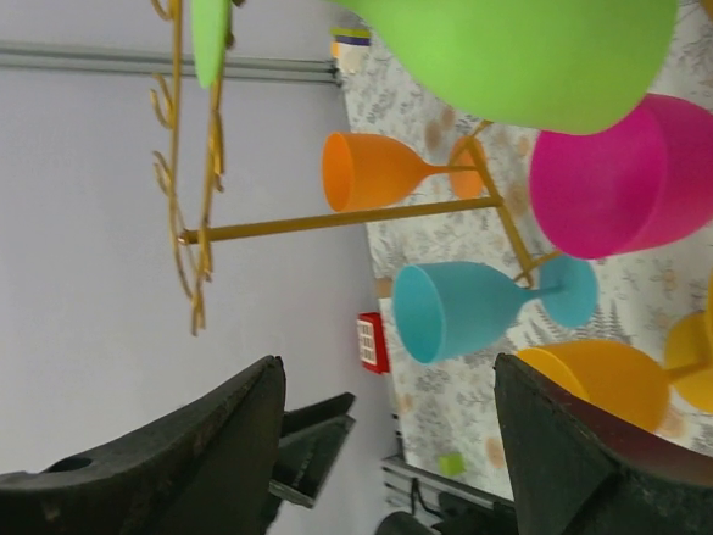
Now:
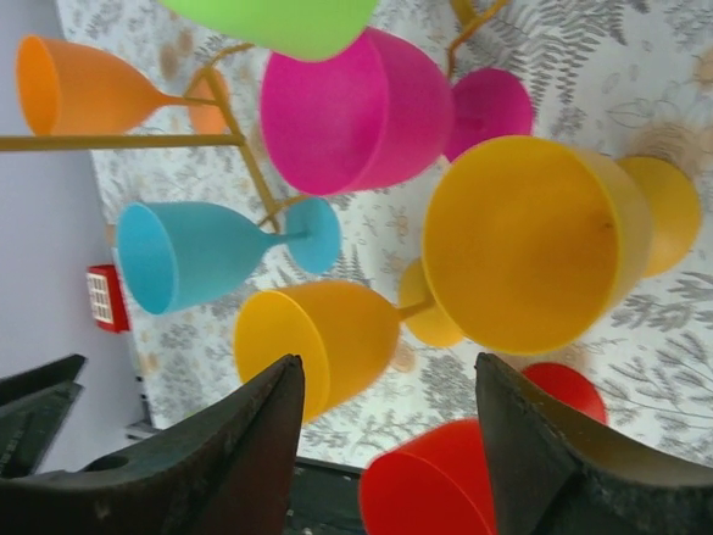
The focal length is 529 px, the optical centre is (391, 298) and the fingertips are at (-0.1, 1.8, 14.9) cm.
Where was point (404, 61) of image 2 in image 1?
[684, 124]
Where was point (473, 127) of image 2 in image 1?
out of view
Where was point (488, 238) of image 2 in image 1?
out of view
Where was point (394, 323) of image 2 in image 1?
[662, 385]
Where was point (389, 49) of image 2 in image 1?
[668, 114]
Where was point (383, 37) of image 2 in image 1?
[660, 102]
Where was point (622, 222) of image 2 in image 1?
out of view
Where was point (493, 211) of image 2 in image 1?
out of view
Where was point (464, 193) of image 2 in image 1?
out of view
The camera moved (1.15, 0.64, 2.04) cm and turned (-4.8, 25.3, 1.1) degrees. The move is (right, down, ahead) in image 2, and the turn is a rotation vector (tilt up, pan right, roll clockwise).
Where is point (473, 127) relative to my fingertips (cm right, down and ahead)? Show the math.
In image 1: out of view, so can't triangulate
Depth ≈ 37.1 cm
Right of the camera = (x − centre x) × depth / focal length = (473 − 391) × 37.1 / 529 = 5.8 cm
Down from the camera = (y − centre y) × depth / focal length = (127 − 298) × 37.1 / 529 = -12.0 cm
Offset = (right, down, depth) − fingertips = (5.8, -12.0, 37.1) − (-0.1, 1.8, 14.9) = (5.9, -13.8, 22.2) cm
Between the fingers? no
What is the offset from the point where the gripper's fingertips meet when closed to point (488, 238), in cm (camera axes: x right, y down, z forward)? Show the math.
In image 1: out of view, so can't triangulate
Depth ≈ 22.5 cm
Right of the camera = (x − centre x) × depth / focal length = (488 − 391) × 22.5 / 529 = 4.1 cm
Down from the camera = (y − centre y) × depth / focal length = (238 − 298) × 22.5 / 529 = -2.6 cm
Offset = (right, down, depth) − fingertips = (4.1, -2.6, 22.5) − (-0.1, 1.8, 14.9) = (4.2, -4.4, 7.6) cm
Between the fingers? no
